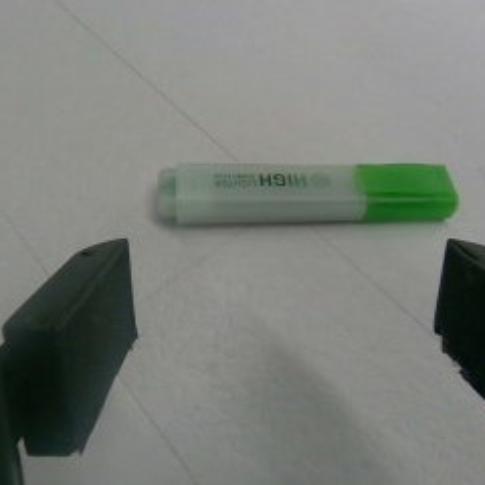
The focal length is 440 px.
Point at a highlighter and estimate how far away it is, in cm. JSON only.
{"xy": [308, 192], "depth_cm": 17.3}
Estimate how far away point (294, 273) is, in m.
0.170
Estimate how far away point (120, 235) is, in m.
0.174
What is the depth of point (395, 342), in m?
0.157
